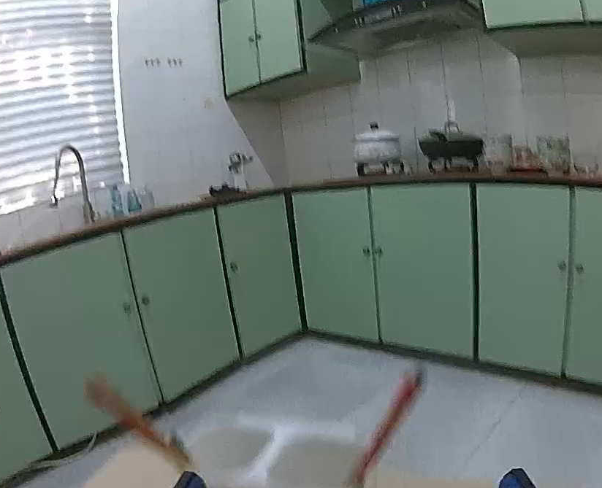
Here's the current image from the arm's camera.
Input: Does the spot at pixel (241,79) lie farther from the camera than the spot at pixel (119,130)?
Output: yes
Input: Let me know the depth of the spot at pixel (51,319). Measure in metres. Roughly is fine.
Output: 1.4
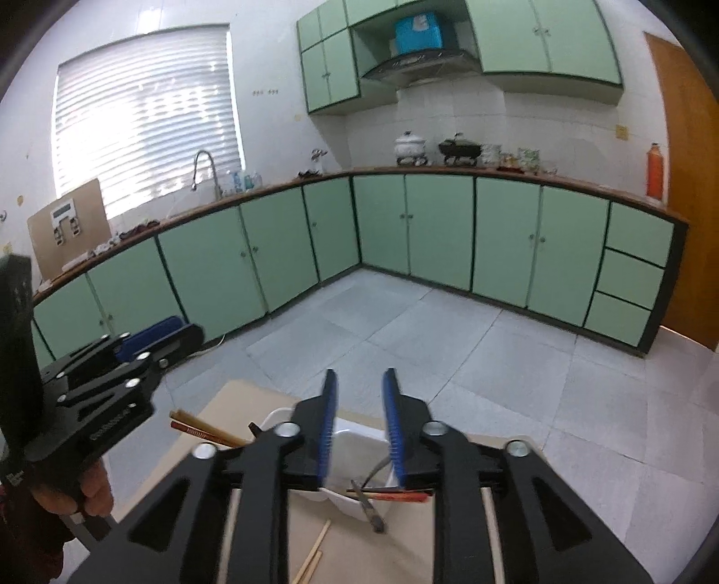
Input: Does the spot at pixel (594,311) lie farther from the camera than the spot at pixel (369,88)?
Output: no
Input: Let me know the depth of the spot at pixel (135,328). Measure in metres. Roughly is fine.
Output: 1.1
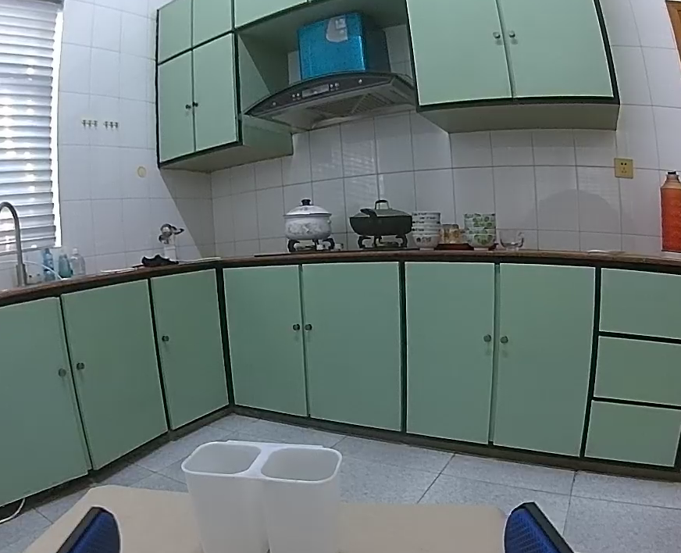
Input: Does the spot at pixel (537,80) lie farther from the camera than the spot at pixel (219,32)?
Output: no
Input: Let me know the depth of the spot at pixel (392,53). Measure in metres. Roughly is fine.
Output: 2.3
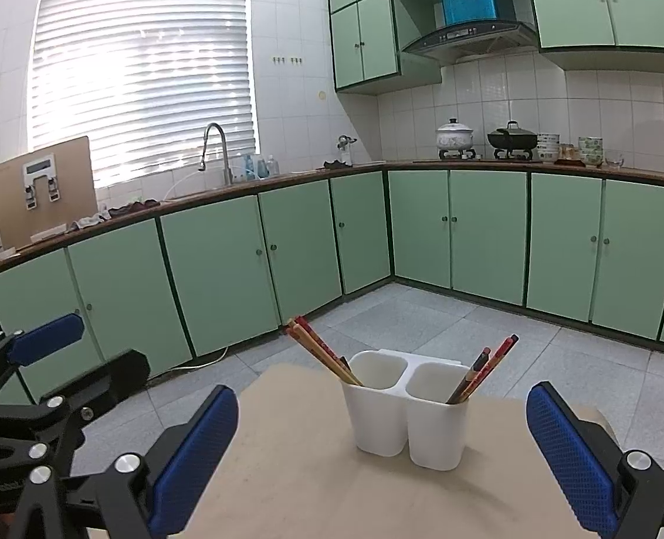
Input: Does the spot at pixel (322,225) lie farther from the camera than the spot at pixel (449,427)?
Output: yes
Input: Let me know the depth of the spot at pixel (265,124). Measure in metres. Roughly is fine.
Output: 2.2
